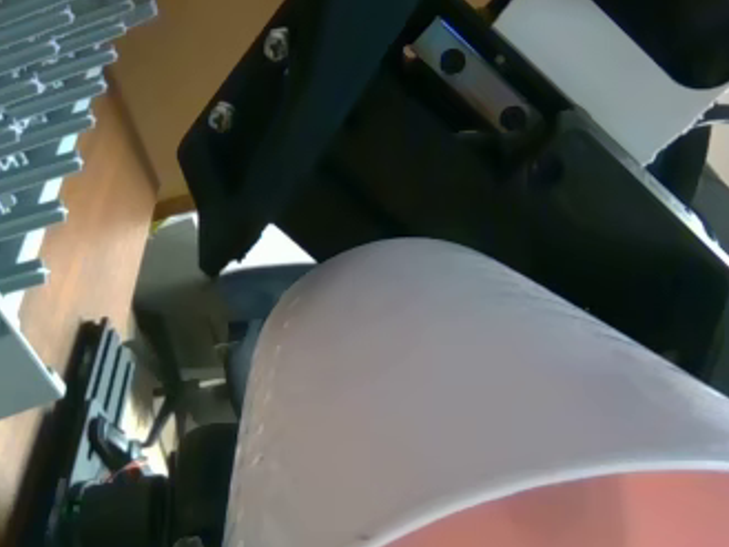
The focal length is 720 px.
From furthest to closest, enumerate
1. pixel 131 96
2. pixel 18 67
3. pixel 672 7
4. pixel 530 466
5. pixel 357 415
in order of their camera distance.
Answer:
pixel 131 96, pixel 18 67, pixel 672 7, pixel 357 415, pixel 530 466

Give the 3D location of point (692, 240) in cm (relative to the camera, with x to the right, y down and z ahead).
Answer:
(7.2, -0.7, 17.7)

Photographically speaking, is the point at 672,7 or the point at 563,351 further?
the point at 672,7

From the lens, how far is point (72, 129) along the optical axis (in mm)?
440

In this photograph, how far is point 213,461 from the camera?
0.420m

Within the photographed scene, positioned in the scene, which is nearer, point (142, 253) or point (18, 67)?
point (18, 67)

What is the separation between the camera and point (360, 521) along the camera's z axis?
6.7cm

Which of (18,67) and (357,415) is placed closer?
(357,415)

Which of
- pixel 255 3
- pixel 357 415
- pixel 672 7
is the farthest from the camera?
pixel 255 3

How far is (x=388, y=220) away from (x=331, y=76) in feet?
0.203

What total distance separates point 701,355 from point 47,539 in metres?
0.391

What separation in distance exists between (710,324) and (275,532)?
0.414ft

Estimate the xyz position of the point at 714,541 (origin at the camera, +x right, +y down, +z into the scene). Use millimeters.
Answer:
(50, 40, 113)

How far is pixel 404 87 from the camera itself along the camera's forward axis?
0.181m

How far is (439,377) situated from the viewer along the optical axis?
0.279ft

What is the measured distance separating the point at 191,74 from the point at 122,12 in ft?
0.693

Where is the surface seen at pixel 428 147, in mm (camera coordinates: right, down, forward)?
(15, -30, 183)

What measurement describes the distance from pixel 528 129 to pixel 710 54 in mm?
38

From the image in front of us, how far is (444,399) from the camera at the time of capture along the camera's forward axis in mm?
80

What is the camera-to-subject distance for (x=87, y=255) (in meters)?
0.624

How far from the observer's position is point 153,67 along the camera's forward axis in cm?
80.1

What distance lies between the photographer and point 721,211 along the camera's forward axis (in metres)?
0.285

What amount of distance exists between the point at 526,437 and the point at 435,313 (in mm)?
35
